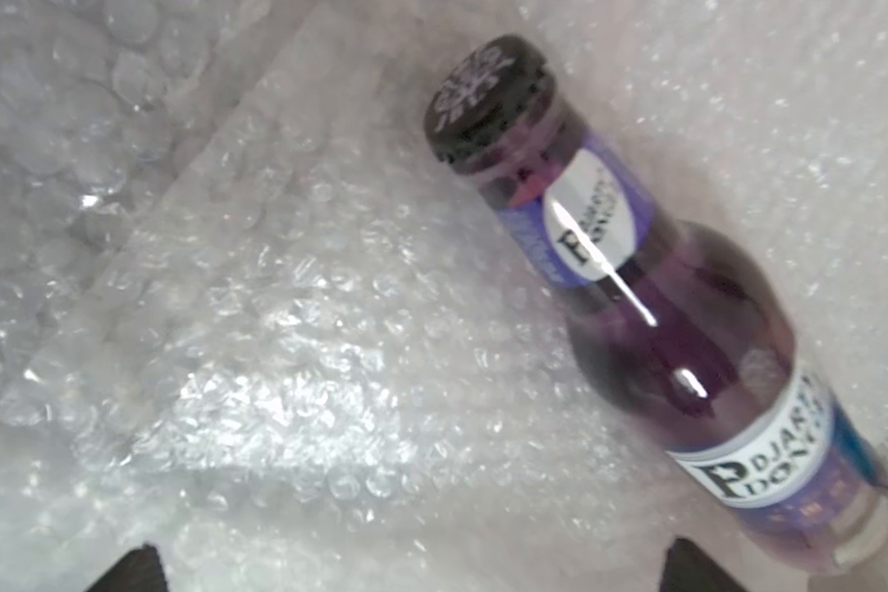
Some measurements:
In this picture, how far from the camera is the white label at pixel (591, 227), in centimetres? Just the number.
12.5
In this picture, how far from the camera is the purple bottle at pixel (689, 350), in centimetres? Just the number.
13.9
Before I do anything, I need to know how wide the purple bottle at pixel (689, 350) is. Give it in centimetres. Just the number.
5.0
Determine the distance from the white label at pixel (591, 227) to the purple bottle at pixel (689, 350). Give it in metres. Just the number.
0.043
